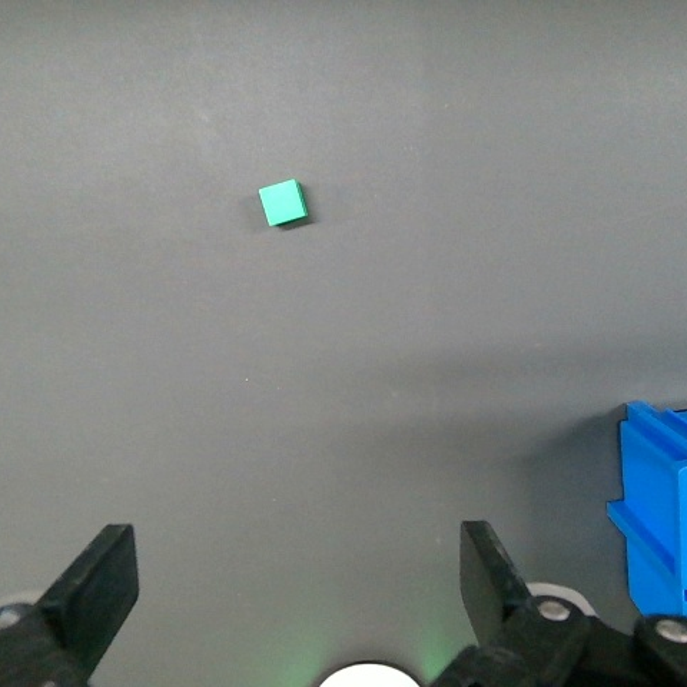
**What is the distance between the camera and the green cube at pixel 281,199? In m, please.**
0.517 metres

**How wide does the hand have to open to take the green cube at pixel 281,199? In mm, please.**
38 millimetres

